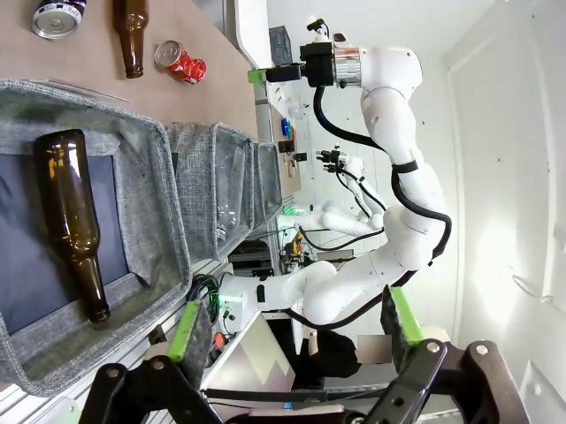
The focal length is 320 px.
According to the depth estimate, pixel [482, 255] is 9.9 feet from the camera.
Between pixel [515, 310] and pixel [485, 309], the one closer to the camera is pixel [515, 310].
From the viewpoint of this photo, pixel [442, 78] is 11.1 feet away.
